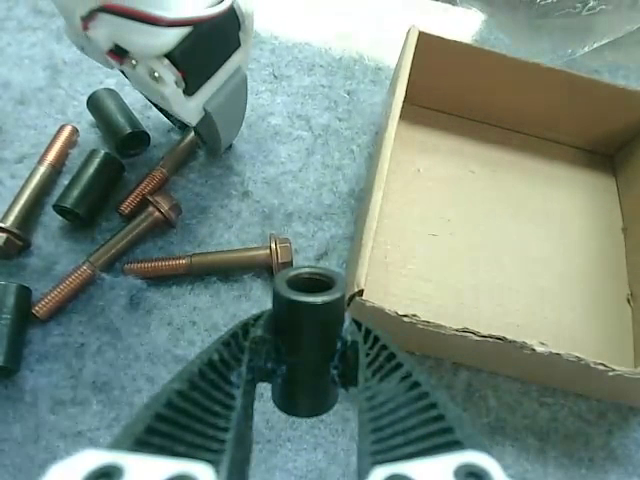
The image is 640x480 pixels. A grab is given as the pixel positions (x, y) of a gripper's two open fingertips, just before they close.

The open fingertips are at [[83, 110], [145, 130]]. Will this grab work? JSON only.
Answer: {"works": false, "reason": "finger_hits_object"}

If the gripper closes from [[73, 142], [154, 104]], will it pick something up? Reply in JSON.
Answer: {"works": true}

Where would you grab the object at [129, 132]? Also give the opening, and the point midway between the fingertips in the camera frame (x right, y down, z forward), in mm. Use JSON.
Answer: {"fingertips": [[77, 143], [157, 110]], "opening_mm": 43, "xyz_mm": [-111, -60, 236]}

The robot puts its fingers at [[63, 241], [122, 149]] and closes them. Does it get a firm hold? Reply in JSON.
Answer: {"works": false, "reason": "blocked"}

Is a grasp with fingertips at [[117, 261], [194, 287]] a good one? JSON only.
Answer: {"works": false, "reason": "misses"}

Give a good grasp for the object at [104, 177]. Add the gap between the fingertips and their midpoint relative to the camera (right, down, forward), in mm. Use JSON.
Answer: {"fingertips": [[57, 180], [133, 204]], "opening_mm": 38, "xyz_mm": [-113, -23, 217]}

